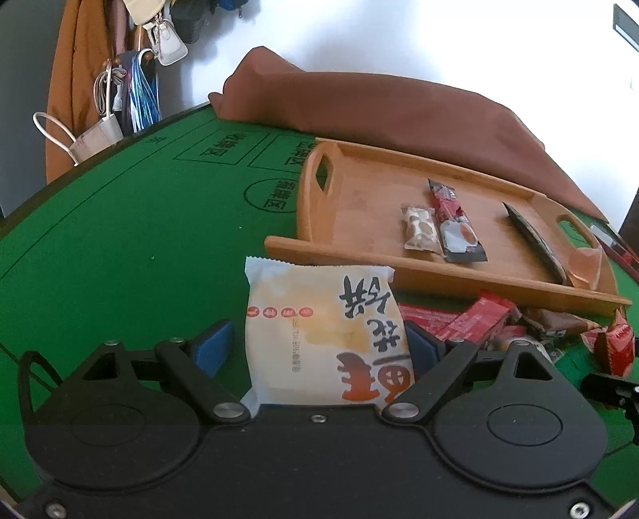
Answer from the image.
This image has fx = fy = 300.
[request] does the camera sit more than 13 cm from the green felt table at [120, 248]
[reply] yes
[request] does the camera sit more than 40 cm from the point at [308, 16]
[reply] yes
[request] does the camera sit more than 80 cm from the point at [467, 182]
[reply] no
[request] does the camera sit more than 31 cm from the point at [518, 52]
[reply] yes
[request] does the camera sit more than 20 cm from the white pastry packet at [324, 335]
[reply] no
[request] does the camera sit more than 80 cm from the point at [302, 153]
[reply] no
